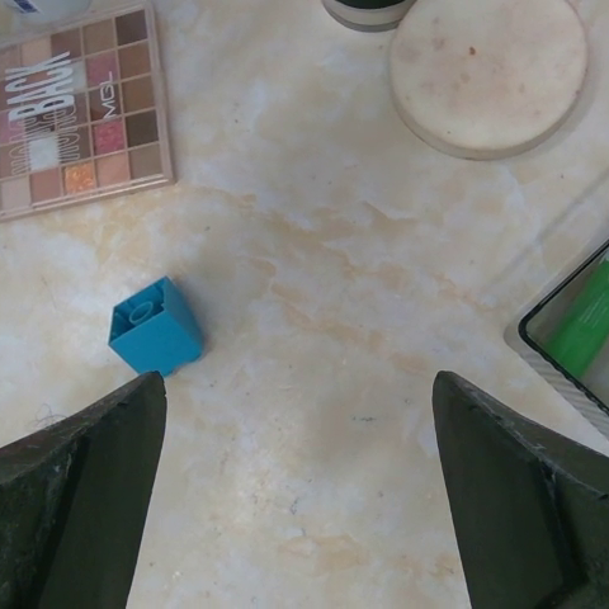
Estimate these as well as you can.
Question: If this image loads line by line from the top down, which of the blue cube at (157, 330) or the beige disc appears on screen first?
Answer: the beige disc

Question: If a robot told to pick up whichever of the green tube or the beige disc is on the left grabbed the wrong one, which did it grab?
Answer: the green tube

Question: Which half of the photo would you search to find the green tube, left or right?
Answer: right

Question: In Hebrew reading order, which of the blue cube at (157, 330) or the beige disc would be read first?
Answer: the beige disc

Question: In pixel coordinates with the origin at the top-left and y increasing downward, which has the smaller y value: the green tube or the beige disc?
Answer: the beige disc

